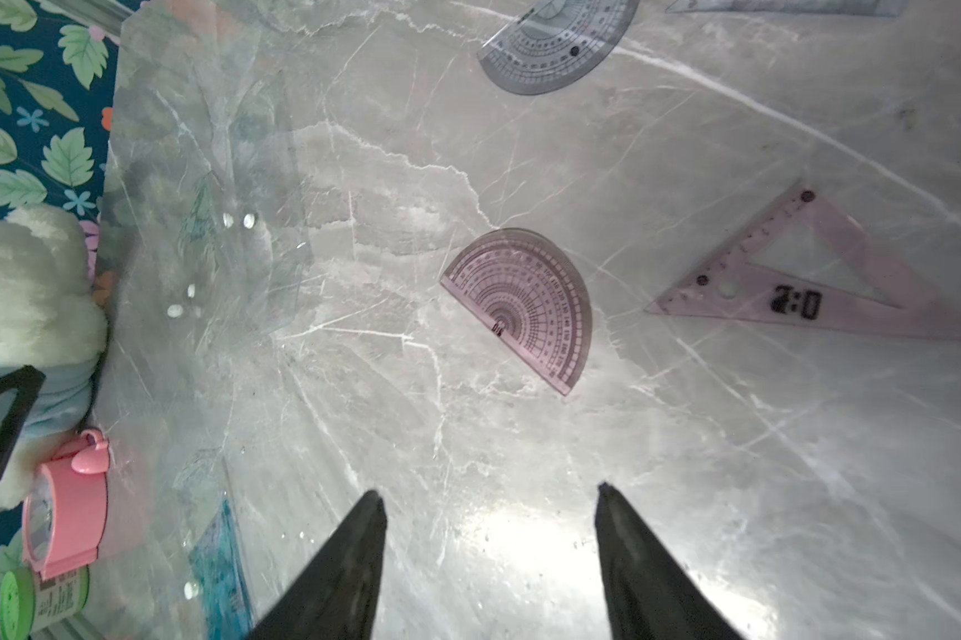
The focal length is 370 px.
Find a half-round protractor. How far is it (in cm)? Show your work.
Position in the image: (513, 276)
Endpoints: (472, 242), (588, 347)
Apparent size = sqrt((588 - 472)^2 + (347 - 242)^2) = 156 px
Actual size ≈ 8.7 cm
Distance = focal length * actual size / apparent size = 370 * 8.7 / 156 = 20.6 cm
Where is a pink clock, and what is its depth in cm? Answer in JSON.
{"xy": [67, 502], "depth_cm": 40.5}
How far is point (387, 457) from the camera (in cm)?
24.5
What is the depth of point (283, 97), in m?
0.332
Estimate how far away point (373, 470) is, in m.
0.249
